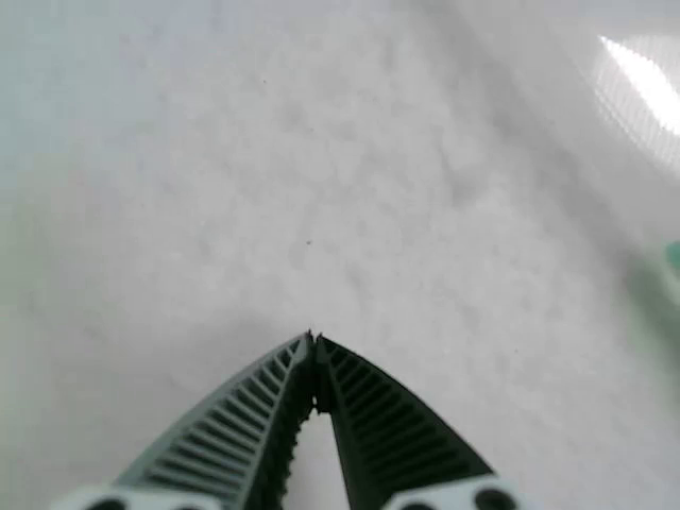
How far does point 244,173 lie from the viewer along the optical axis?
188 millimetres

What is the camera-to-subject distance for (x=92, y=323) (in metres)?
0.182

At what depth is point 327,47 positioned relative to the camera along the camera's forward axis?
0.195 meters

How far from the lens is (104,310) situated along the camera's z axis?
182 mm

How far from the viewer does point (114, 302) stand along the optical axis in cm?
18.2

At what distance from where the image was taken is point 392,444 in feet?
0.295

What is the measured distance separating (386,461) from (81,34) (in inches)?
8.60

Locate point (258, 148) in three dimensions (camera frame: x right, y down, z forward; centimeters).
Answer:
(-3.2, -4.3, 18.9)

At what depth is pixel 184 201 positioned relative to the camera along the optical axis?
7.40 inches

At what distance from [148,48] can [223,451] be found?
181 millimetres

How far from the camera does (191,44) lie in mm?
202

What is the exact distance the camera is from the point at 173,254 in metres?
0.184

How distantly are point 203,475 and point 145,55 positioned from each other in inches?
7.19

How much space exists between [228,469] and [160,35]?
187mm

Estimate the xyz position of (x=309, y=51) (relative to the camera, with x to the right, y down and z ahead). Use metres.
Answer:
(-0.012, -0.084, 0.195)

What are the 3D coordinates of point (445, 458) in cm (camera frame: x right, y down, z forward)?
(1.9, 3.5, 8.5)
